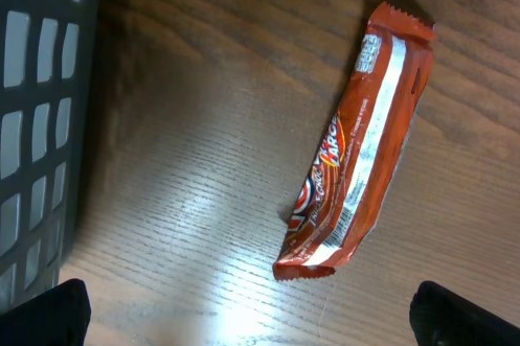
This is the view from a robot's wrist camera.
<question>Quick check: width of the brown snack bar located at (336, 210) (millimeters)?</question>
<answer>About 44 mm across.</answer>
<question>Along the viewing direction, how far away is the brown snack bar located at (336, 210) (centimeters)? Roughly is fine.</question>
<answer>Roughly 21 cm from the viewpoint.</answer>
